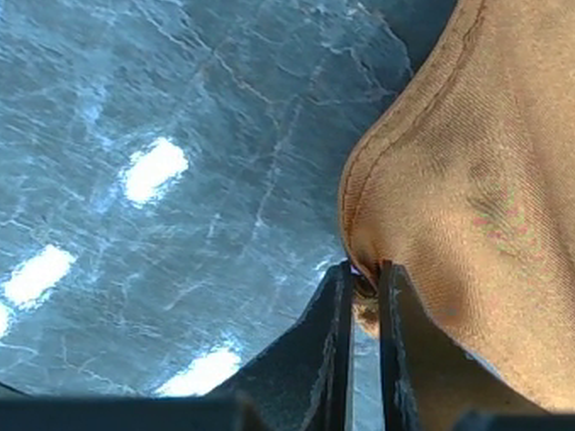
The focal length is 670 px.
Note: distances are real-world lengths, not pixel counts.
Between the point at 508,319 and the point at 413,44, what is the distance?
7.9cm

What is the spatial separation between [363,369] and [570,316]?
0.107 metres

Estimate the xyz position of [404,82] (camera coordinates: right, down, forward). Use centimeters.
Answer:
(2.5, -2.8, 13.8)

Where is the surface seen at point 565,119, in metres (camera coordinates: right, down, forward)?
(0.064, -0.022, 0.146)

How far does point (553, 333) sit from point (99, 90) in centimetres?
12.9

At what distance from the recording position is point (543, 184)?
15.4 cm

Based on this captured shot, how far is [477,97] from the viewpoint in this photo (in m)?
0.137

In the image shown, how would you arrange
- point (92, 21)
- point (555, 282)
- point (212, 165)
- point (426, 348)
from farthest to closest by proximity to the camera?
point (555, 282), point (212, 165), point (92, 21), point (426, 348)

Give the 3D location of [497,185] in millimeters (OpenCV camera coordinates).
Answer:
(49, -7, 150)

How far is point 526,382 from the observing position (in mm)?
181

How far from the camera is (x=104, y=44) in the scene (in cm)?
12.8

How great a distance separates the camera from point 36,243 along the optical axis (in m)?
0.153

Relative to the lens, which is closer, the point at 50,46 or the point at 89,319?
the point at 50,46

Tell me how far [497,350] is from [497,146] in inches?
2.35

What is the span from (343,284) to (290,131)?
0.114ft

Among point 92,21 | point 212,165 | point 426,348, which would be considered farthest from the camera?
point 212,165

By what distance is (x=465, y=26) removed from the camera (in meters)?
0.128

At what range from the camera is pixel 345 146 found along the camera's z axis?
0.479 feet

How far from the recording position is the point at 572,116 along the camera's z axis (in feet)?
0.479

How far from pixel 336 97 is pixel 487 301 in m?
0.067

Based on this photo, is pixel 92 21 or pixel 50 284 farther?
pixel 50 284

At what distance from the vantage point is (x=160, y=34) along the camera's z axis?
0.128 meters

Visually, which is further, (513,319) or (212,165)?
(513,319)
